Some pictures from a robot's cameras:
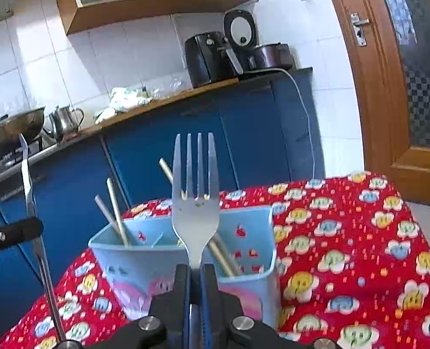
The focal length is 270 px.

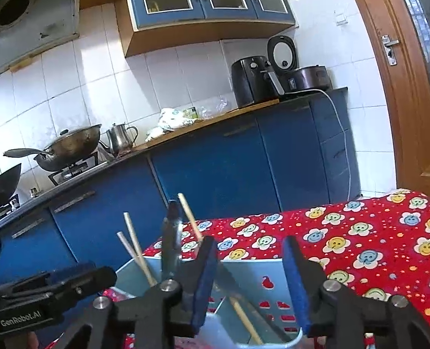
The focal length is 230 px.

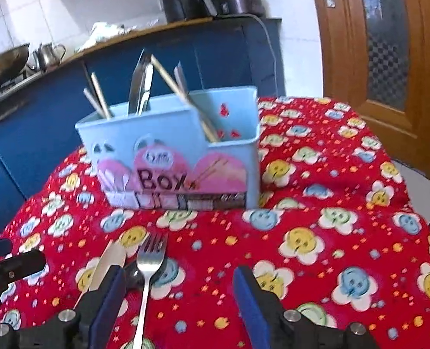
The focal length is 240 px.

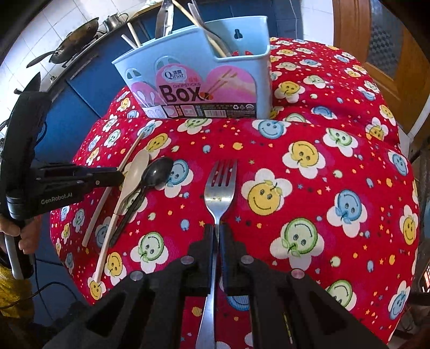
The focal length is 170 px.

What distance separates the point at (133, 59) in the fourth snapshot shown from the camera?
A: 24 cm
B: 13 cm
B
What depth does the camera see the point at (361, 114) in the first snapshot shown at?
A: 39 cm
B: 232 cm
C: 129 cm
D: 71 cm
C
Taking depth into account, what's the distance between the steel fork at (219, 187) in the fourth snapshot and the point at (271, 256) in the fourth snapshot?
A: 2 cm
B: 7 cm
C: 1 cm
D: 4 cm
B
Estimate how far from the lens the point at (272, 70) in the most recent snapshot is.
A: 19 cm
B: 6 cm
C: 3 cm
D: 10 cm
A
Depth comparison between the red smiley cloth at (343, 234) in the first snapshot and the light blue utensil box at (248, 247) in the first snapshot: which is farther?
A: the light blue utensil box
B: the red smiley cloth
B
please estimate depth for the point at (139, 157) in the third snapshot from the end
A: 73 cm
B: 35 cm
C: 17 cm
A
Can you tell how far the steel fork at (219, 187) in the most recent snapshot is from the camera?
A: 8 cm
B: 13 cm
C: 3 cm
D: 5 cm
B
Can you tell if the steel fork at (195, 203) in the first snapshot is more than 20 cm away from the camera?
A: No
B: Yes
A
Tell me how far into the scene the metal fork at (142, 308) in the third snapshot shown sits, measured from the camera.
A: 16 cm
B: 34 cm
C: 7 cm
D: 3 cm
A
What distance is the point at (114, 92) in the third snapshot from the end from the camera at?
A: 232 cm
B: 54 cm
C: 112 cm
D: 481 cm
C
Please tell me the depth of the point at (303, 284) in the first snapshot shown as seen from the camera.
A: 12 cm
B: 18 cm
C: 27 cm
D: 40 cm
C
